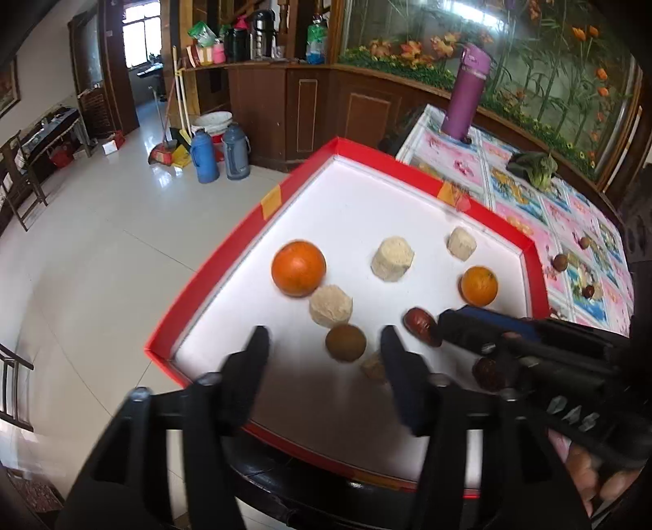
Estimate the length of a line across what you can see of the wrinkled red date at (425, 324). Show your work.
Actual size ≈ 1.6 cm
Edges: (416, 337), (432, 316)
Size in pixels = √((432 - 416)² + (337 - 316)²) = 26 px
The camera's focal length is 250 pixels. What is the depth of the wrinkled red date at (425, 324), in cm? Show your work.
Depth = focal length × actual size / size in pixels = 250 × 1.6 / 26 = 15.4 cm
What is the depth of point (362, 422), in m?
0.121
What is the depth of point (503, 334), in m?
0.093
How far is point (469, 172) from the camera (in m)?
0.340
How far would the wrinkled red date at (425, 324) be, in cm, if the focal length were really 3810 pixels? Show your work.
Depth = focal length × actual size / size in pixels = 3810 × 1.6 / 26 = 234.5 cm
